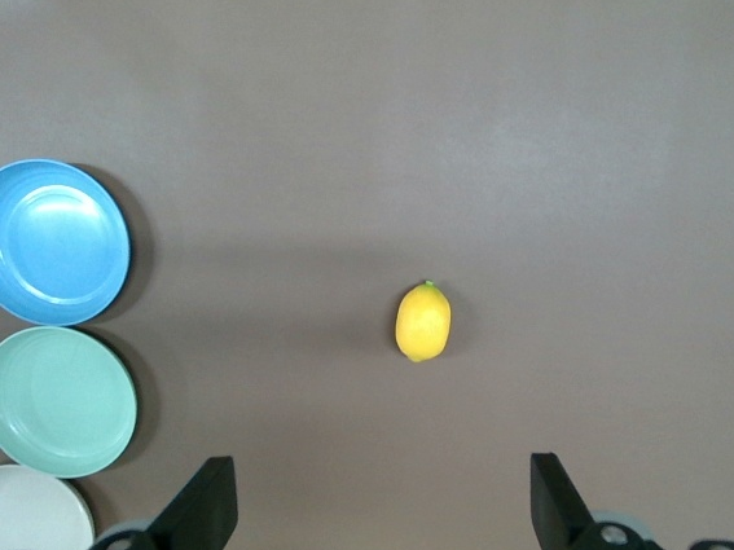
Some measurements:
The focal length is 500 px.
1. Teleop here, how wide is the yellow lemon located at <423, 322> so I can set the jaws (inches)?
2.4
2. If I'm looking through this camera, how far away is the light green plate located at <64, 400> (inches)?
25.1
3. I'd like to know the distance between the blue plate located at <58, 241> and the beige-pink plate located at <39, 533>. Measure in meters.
0.400
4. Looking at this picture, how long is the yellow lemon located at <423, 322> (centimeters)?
9.1
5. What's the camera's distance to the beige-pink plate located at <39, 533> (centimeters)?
66.7
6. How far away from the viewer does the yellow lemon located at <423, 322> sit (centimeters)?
53.9
